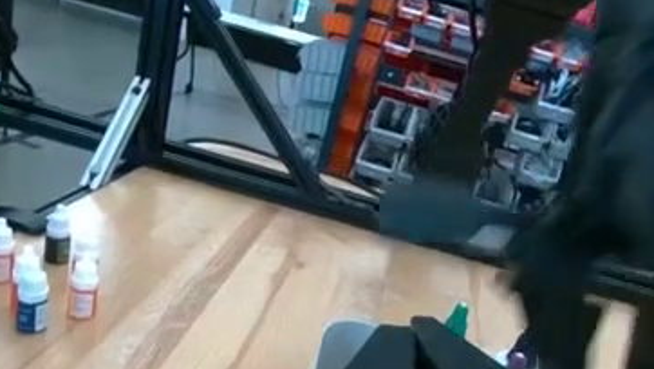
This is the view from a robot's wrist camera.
[request] Calculate the distance from the spot at pixel <362, 145> to the spot at pixel <436, 364>. Give it in cm.
[reply] Approx. 249.2 cm.
[request] From the camera's point of view, is the spot at pixel <360, 31> more than 360 cm away?
[reply] No.
[request] which is deeper the spot at pixel <362, 145> or the spot at pixel <550, 310>
[reply] The spot at pixel <362, 145>.
[request] Can you tell how far the spot at pixel <235, 73> is from the camera? Give it in cm.
[reply] Approx. 70.0 cm.
[request] What's the distance from my viewpoint to the spot at pixel <295, 198>? Give it in cm.
[reply] Approx. 72.9 cm.
[request] The spot at pixel <6, 176> — depth? Give it in cm.
[reply] Approx. 265.8 cm.
[request] I want to know how far the spot at pixel <436, 364> is from the camera. Give it in cm.
[reply] Approx. 8.2 cm.
